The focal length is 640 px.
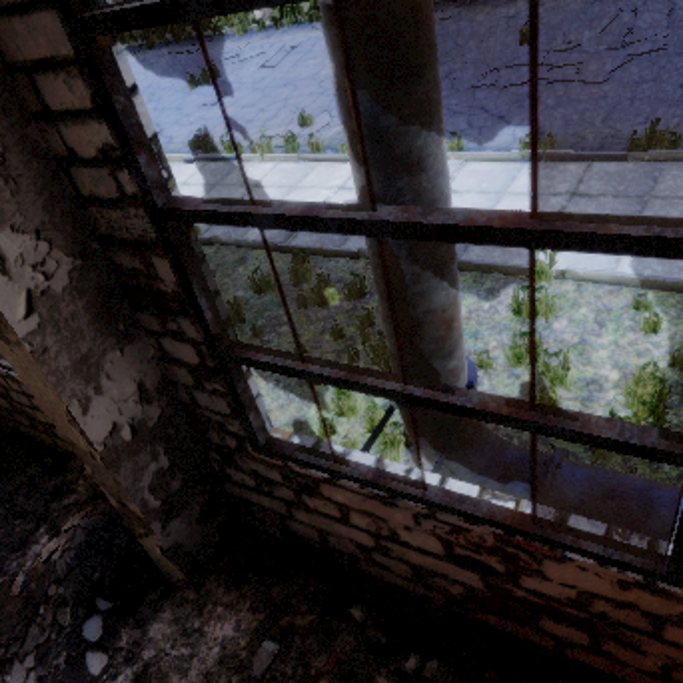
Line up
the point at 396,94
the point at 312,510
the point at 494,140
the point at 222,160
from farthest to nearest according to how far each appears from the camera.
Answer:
the point at 222,160, the point at 494,140, the point at 312,510, the point at 396,94

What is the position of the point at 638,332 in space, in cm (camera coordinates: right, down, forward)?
(328, -4, 772)

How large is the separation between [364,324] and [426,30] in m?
4.98

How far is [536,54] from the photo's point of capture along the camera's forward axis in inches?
584

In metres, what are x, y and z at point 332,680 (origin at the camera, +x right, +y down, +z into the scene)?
(-0.07, 2.63, 4.72)

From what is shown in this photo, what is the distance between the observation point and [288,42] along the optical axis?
20.4 m

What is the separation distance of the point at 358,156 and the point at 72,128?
5.37ft

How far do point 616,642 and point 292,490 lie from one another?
7.96 ft

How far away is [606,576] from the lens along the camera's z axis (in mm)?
3740

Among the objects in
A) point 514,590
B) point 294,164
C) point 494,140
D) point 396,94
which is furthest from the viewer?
point 294,164

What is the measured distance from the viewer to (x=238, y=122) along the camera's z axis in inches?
638

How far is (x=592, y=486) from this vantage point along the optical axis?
16.9ft

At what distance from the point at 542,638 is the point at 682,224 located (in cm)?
332

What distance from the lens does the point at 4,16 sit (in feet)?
10.5

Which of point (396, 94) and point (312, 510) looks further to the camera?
point (312, 510)

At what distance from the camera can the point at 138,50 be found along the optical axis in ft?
81.4

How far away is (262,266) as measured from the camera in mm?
10671

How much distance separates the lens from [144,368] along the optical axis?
15.1 ft

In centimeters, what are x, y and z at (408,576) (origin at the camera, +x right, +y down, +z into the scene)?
(51, 187, 498)

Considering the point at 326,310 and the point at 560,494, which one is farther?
the point at 326,310

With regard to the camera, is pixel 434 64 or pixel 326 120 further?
pixel 326 120

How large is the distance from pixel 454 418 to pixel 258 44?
19.1m

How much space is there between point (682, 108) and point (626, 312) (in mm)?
5306
